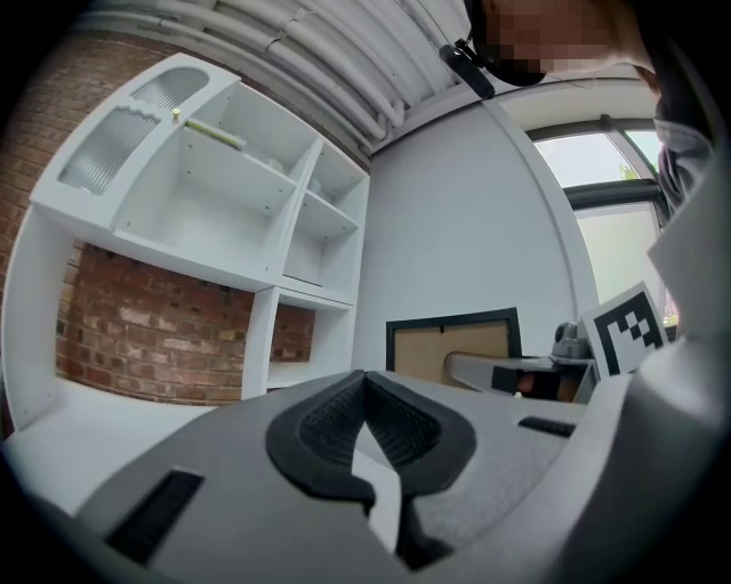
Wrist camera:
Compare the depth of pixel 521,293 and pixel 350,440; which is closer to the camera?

pixel 350,440

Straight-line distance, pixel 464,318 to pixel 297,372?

54.9 cm

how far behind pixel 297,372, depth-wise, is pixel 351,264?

11.6 cm

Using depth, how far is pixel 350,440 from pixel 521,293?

73.7 cm

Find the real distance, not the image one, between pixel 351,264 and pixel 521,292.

65.9 cm

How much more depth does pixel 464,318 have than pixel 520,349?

4.3 cm

